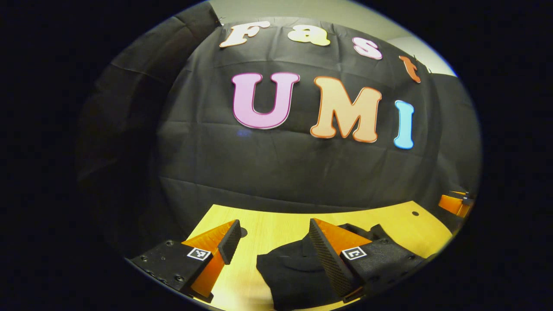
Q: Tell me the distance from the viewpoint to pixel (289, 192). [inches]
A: 23.0 in
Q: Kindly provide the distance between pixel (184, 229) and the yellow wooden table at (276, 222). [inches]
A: 27.9 in
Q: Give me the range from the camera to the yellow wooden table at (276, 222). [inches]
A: 15.8 in
